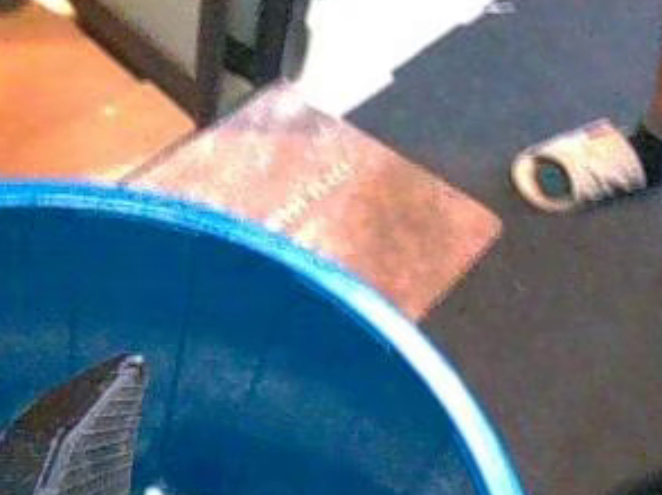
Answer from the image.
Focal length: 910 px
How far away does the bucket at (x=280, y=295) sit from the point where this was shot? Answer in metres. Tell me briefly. I'd estimate 0.354 metres.
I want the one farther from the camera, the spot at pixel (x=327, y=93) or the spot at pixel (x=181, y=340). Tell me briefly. The spot at pixel (x=327, y=93) is further.
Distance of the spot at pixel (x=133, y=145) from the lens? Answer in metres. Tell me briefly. Depth: 1.137 metres.
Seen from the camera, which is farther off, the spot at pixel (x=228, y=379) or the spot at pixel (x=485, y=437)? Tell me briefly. The more distant is the spot at pixel (x=228, y=379).
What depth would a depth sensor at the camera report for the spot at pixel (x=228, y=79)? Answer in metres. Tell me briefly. It's about 1.245 metres away.
